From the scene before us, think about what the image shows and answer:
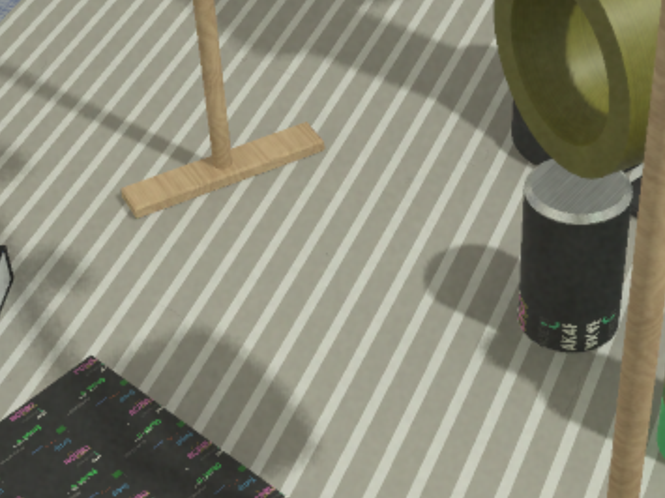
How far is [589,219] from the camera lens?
969mm

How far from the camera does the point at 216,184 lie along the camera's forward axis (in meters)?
1.19

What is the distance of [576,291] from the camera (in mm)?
1007

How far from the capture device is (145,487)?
95.2 cm

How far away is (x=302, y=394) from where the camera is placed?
3.389 ft

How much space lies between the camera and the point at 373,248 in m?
1.14

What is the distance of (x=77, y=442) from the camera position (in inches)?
38.63

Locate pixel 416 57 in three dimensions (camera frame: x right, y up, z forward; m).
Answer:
(0.070, 0.160, 1.309)

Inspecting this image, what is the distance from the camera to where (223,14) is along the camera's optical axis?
4.505ft

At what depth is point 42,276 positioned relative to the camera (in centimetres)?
113.0
